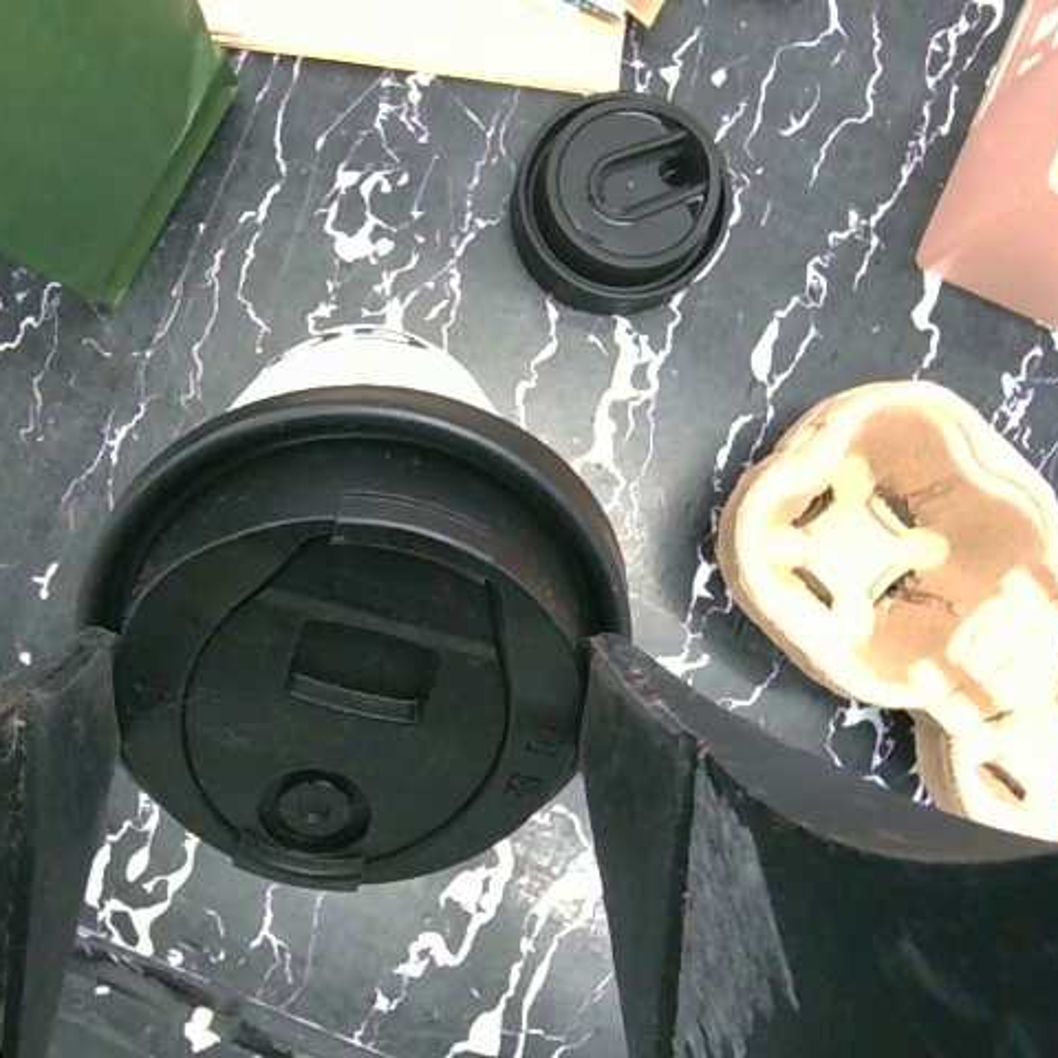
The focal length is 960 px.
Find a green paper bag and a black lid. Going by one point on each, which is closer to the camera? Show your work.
Green paper bag: pixel (29, 111), depth ≈ 26.9 cm
Black lid: pixel (620, 192), depth ≈ 38.4 cm
Compare the depths: 26.9 < 38.4
Closer to the camera: green paper bag
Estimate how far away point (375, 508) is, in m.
0.127
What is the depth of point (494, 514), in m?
0.134
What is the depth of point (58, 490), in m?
0.411
